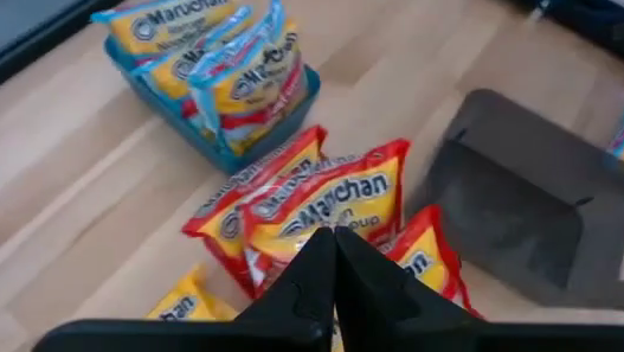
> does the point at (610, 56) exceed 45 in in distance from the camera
no
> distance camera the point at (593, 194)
408 mm
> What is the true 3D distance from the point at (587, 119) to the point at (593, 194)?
125 mm
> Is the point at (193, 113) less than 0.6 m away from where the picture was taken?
yes
